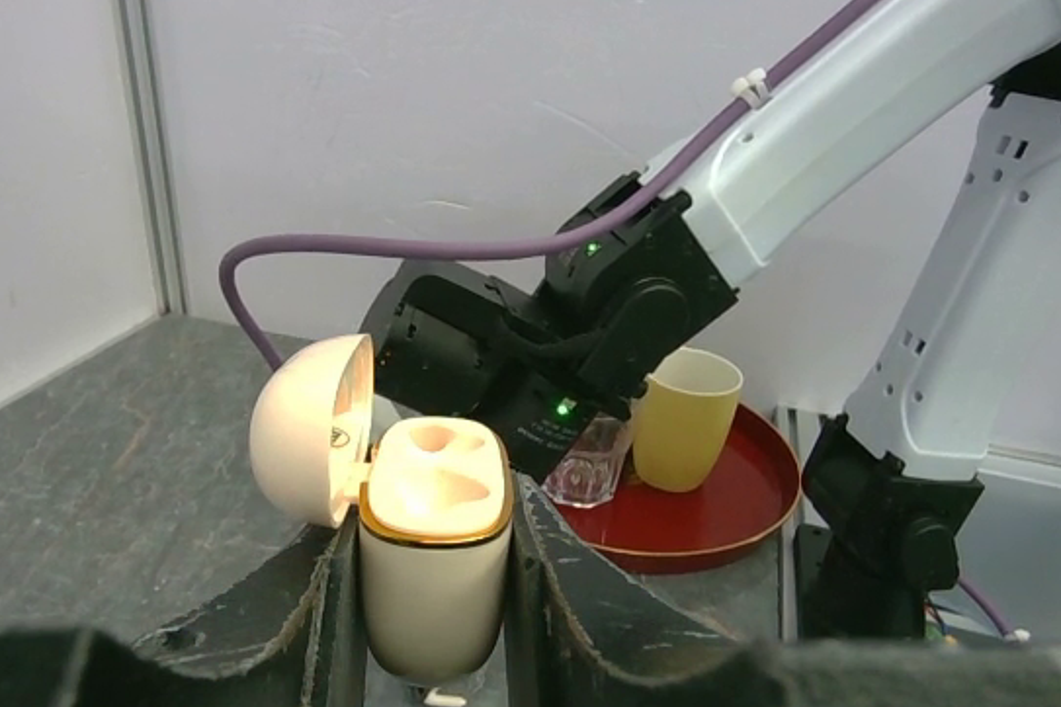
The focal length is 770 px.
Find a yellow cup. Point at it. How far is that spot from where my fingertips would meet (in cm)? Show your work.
Where the fingertips would meet: pixel (440, 495), depth ~ 14.9 cm
Yellow cup: pixel (682, 420), depth ~ 60.0 cm
Forward = object depth - fingertip depth = 60.0 - 14.9 = 45.1 cm
Right of the fingertips ~ 18.5 cm
Down from the fingertips ~ -0.2 cm
Distance = sqrt(forward**2 + right**2 + down**2) = sqrt(45.1**2 + 18.5**2 + (-0.2)**2) = 48.7 cm
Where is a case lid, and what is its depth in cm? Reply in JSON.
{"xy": [313, 407], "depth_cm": 10.4}
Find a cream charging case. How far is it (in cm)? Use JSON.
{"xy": [430, 493], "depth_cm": 11.3}
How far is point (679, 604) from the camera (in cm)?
53.5
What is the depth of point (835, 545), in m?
0.49
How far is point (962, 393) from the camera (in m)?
0.40
